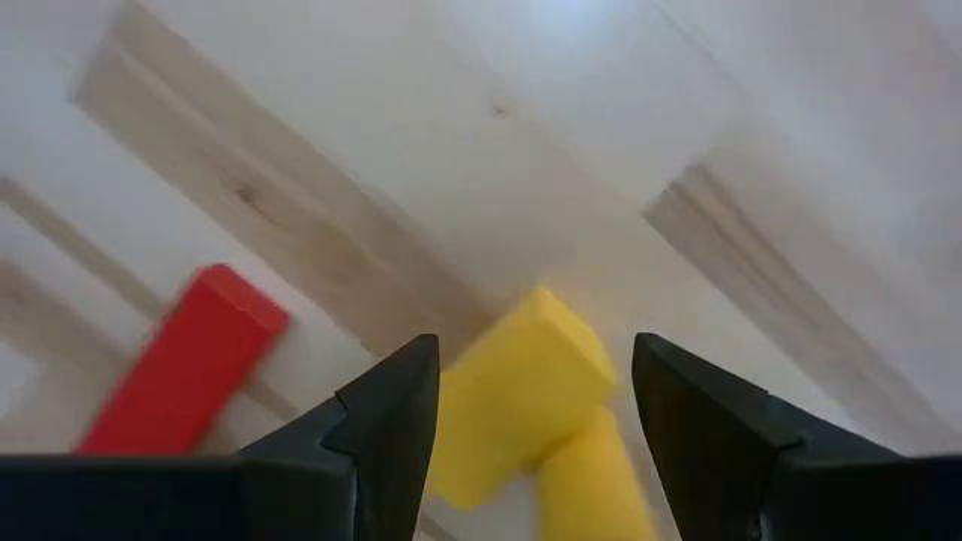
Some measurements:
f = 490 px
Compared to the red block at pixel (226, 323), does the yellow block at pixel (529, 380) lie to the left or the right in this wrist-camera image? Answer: Right
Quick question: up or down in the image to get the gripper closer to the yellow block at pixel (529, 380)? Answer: Down
